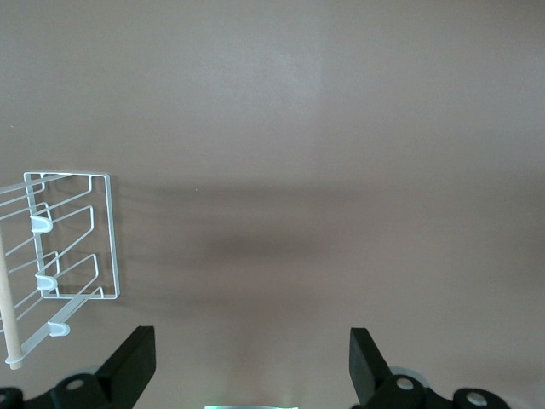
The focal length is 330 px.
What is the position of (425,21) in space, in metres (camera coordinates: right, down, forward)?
(0.232, -0.288, 0.506)

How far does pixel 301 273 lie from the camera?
609mm

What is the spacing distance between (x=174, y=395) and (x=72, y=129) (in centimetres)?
54.5

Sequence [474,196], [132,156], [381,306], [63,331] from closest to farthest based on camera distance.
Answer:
[63,331] → [132,156] → [474,196] → [381,306]

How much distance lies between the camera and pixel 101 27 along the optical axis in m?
0.495

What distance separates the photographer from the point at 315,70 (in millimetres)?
520

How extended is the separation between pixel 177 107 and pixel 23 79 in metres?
0.240

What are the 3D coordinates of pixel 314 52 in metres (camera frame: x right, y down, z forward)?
(0.062, -0.243, 0.513)

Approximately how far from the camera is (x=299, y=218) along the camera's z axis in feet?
1.908

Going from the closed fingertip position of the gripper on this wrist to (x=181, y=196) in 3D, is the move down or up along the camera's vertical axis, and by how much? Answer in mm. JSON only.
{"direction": "up", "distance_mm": 82}

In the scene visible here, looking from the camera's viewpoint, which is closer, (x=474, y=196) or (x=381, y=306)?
(x=474, y=196)

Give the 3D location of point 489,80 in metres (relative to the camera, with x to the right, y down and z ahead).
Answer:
(0.348, -0.207, 0.531)

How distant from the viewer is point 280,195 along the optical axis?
0.570m

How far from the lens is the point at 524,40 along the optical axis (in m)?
0.518

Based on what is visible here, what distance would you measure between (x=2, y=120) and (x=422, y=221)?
0.723m

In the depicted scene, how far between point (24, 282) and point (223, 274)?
36.2 cm

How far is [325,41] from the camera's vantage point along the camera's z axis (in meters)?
0.509

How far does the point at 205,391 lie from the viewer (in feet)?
2.199

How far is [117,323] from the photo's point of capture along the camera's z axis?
2.045 ft

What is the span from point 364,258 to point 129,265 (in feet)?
1.402

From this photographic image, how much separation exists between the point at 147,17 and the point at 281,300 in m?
0.520

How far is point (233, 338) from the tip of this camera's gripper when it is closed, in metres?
0.517

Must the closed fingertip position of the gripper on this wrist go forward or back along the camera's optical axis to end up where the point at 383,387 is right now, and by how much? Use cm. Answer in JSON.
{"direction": "back", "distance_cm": 6.1}

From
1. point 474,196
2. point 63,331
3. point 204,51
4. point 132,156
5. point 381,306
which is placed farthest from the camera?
point 381,306

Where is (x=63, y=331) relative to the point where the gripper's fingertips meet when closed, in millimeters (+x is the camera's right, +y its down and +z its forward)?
(-284, 109, 290)

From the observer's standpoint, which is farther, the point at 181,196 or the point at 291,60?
the point at 181,196
